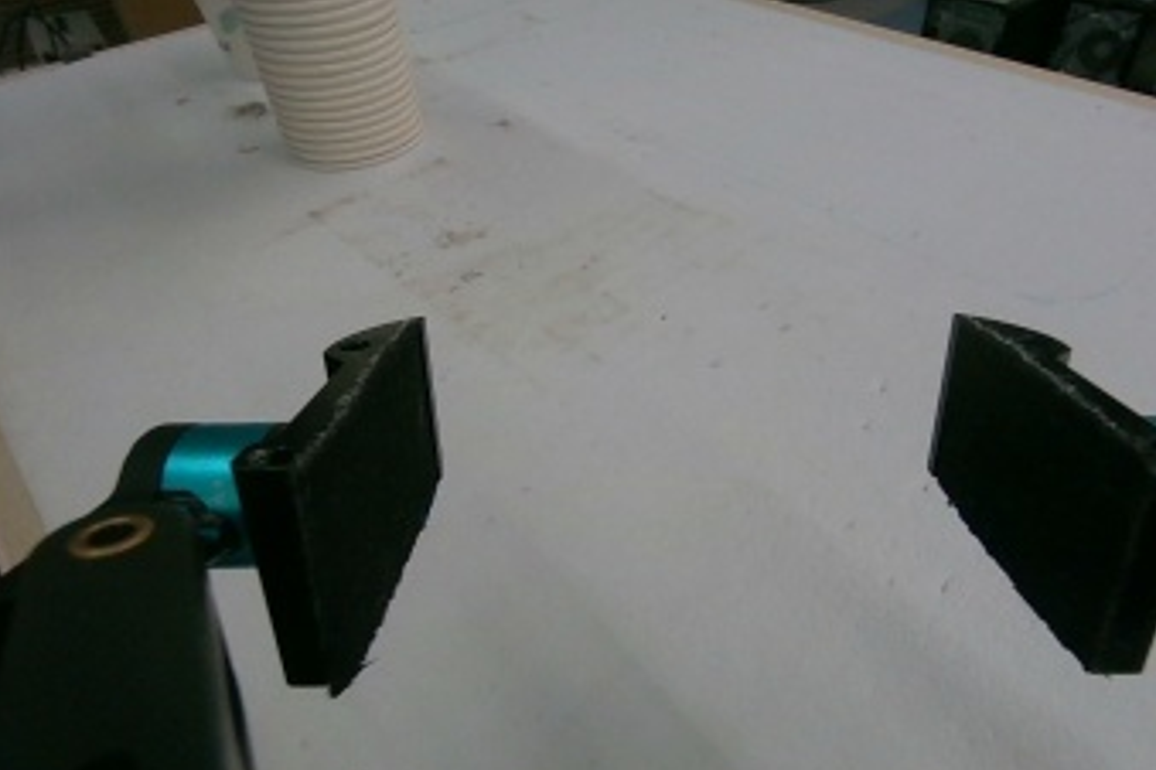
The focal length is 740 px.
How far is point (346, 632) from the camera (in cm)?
8.2
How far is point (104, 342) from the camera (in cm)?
28.1
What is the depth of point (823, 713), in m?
0.170
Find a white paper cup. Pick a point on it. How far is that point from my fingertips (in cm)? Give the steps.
Where the fingertips would meet: pixel (685, 447), depth: about 11.2 cm
White paper cup: pixel (332, 59), depth: about 34.5 cm
Ahead = object depth - fingertip depth = 34.5 - 11.2 = 23.3 cm
Right of the fingertips: about -14.6 cm
Down from the fingertips: about -16.8 cm
Straight-line distance = sqrt(ahead^2 + right^2 + down^2) = sqrt(23.3^2 + (-14.6)^2 + (-16.8)^2) = 32.2 cm
